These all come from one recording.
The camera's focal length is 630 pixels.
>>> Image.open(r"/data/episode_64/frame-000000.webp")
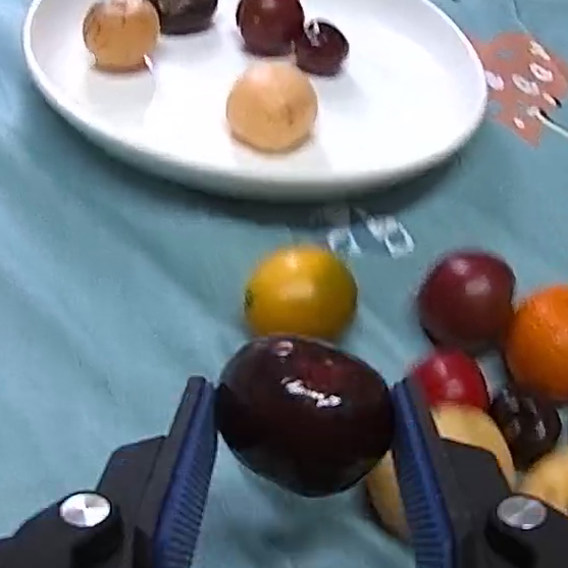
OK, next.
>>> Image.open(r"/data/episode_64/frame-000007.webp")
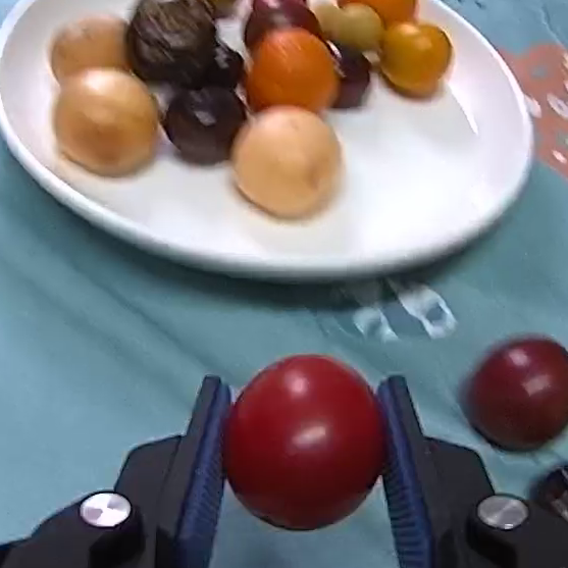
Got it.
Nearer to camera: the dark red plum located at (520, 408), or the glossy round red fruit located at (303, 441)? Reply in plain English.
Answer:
The glossy round red fruit.
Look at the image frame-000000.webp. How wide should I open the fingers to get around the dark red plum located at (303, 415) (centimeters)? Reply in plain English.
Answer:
I'd put it at 3.4cm.
